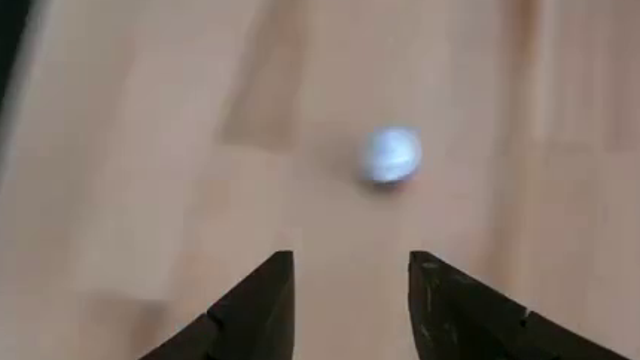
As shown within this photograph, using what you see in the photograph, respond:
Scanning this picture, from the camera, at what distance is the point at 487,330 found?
0.225ft

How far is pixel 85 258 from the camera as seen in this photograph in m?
0.202

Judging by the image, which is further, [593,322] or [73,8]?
[73,8]

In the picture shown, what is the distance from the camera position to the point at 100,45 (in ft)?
0.731

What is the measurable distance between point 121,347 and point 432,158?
0.484 feet

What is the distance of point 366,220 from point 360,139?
0.034m

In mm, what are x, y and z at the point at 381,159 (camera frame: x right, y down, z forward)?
(21, -7, 163)

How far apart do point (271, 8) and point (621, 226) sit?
0.554 ft

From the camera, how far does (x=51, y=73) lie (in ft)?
0.729

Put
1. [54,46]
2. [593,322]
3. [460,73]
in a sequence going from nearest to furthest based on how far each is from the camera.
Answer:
1. [593,322]
2. [460,73]
3. [54,46]

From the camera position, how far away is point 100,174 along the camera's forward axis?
209 millimetres

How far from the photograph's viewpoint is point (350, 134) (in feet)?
0.663

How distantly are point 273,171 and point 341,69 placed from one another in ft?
0.173

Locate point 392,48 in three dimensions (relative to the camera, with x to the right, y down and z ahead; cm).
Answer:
(3.1, -5.6, 20.8)

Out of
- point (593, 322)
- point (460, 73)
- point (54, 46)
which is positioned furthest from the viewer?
point (54, 46)

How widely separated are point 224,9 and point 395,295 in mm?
145

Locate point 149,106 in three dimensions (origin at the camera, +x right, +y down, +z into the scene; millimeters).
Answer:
(-76, -33, 214)

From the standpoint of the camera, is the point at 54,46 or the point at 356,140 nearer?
the point at 356,140

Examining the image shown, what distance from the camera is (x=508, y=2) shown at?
8.15 inches

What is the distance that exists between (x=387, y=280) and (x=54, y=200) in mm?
148

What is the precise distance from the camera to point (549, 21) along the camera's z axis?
0.204m

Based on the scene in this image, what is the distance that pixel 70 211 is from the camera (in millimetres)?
207
